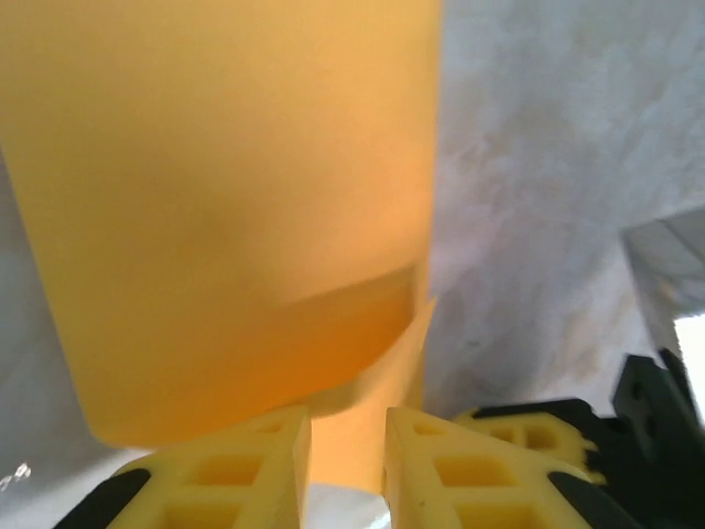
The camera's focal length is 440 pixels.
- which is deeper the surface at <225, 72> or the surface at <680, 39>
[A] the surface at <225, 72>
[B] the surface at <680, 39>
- [B] the surface at <680, 39>
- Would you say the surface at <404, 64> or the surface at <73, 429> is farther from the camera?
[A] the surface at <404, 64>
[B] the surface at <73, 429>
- [A] the surface at <404, 64>
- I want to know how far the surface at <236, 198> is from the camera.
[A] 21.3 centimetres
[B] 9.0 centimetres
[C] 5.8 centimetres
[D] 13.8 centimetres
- [B] 9.0 centimetres
